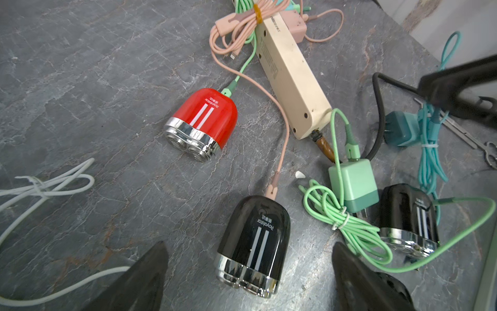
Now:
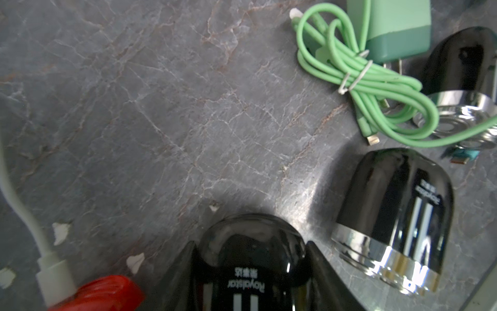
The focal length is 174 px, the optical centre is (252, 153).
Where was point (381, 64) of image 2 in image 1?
[355, 214]
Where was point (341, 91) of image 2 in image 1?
[333, 228]
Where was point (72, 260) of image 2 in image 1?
out of view
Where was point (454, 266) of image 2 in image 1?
out of view
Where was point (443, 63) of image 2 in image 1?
[389, 207]
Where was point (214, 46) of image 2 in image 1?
hidden
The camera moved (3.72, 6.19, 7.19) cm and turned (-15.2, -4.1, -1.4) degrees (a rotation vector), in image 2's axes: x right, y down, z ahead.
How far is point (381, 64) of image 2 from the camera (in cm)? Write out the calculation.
Match in image 1: (355, 214)
Lens distortion: small, but non-square pixels can throw off triangulation
Depth by eye ≈ 10.7 cm
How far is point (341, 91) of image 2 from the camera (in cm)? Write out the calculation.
Match in image 1: (333, 228)
Lens distortion: small, but non-square pixels can throw off triangulation
Depth by eye ≈ 10.9 cm
